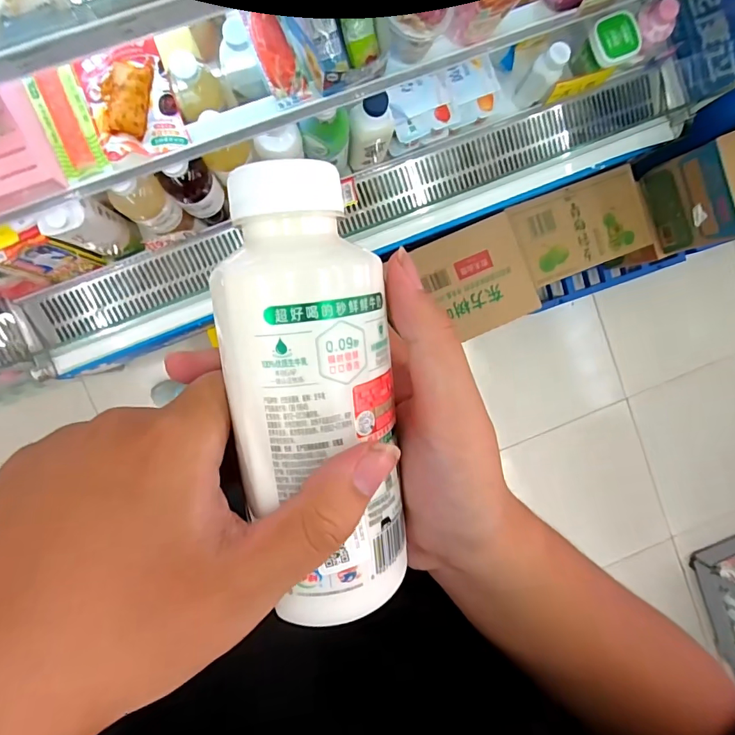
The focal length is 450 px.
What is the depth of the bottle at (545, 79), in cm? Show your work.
Endpoints: (566, 42), (519, 109)
Real size ~ 15.8 cm
Apparent size = sqrt((566 - 519)**2 + (109 - 42)**2) = 82 px
Depth = focal length * real size / apparent size = 450 * 15.8 / 82 = 86.7 cm
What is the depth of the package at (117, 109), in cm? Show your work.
Endpoints: (45, 132), (172, 89)
Real size ~ 18.0 cm
Apparent size = sqrt((172 - 45)**2 + (132 - 89)**2) = 134 px
Depth = focal length * real size / apparent size = 450 * 18.0 / 134 = 60.4 cm
